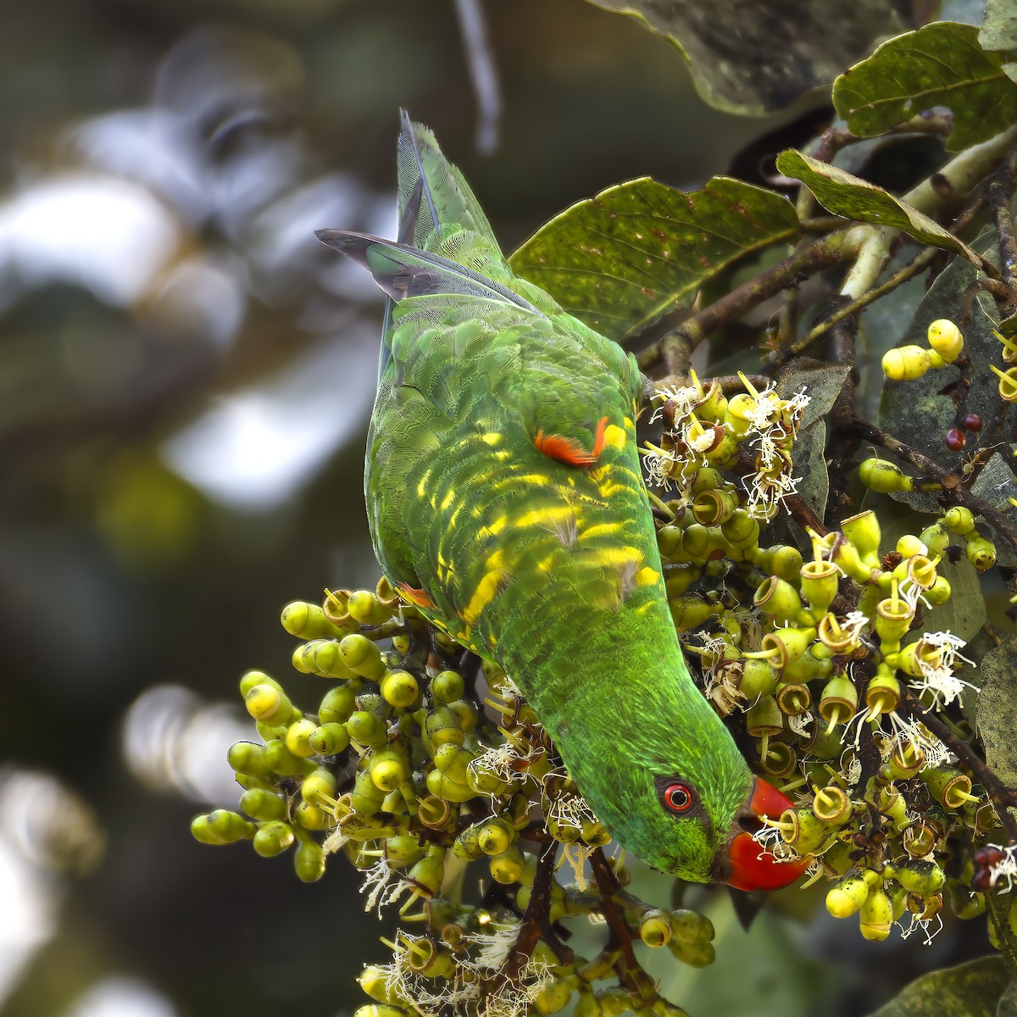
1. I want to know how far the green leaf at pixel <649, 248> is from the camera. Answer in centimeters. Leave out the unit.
40.9
